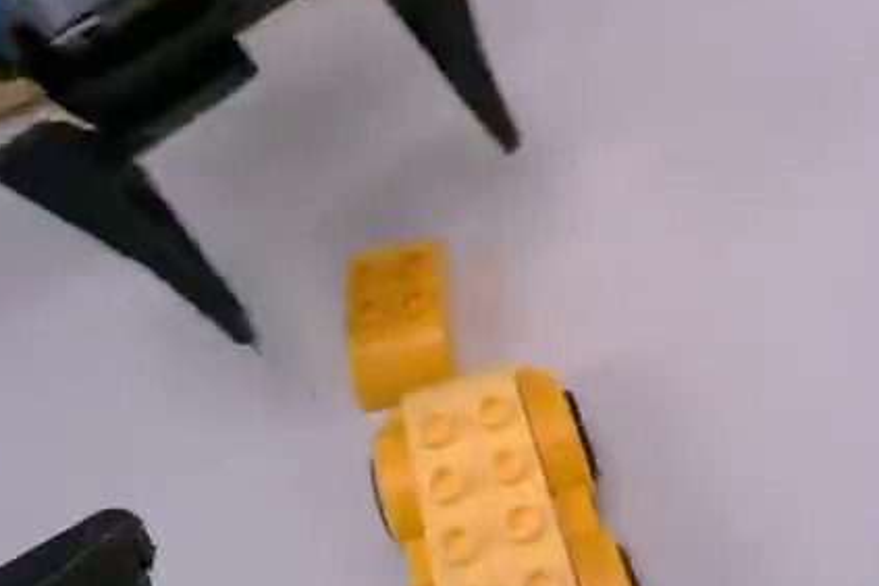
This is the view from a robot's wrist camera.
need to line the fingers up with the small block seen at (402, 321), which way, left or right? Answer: left
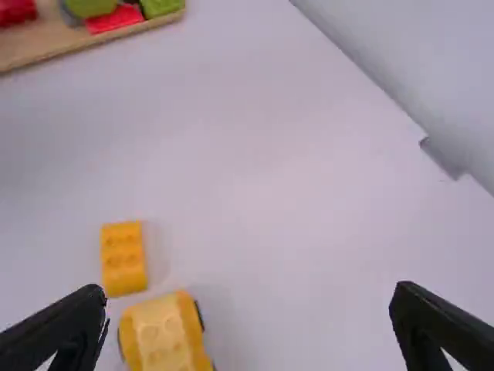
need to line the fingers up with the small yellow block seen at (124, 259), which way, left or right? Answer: left
